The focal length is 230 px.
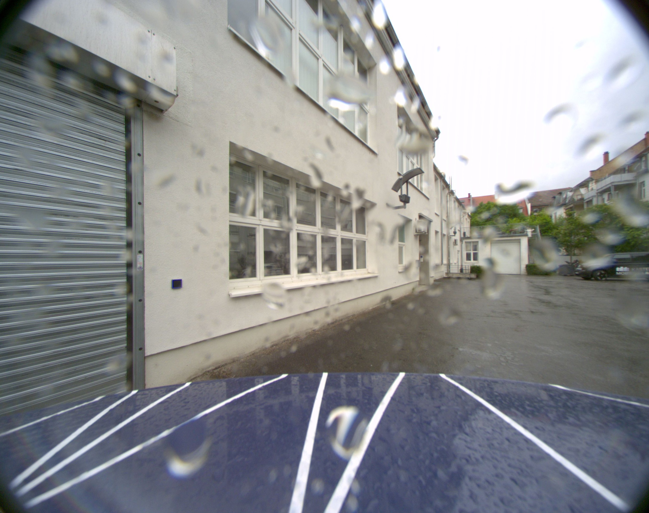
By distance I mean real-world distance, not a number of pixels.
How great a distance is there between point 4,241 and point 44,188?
48 centimetres

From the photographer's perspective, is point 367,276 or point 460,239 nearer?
point 367,276

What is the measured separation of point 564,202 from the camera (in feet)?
134

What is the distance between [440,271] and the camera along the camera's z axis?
17010 millimetres

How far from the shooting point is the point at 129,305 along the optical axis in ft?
7.49

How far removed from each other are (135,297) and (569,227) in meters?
36.8

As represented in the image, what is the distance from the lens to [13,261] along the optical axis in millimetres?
1737

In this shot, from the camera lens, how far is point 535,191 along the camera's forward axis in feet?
193

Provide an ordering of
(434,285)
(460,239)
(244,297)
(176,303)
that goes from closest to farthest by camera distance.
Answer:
1. (176,303)
2. (244,297)
3. (434,285)
4. (460,239)

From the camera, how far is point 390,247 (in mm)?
7749

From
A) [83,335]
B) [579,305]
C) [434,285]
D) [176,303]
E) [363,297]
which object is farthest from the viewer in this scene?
[434,285]

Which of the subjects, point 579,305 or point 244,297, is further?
point 579,305

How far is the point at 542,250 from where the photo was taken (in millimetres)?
29270

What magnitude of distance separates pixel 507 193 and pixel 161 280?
79775mm

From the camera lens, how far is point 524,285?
22702mm

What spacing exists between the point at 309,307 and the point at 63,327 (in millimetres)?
3187

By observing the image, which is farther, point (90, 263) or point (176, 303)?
point (176, 303)

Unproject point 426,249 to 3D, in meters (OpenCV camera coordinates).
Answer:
(5.43, -0.51, 12.31)

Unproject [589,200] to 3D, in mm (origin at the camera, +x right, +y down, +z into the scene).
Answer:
(42654, -9378, 36811)

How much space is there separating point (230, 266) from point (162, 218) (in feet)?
26.1

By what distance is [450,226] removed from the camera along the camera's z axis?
67.7ft

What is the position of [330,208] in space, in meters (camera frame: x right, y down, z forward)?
(0.12, -1.34, 6.04)

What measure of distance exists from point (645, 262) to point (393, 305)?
64.5ft
